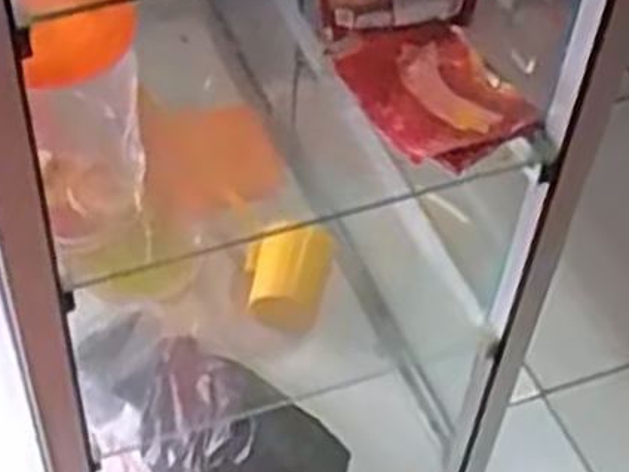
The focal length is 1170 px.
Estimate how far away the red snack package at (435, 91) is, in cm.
79.4
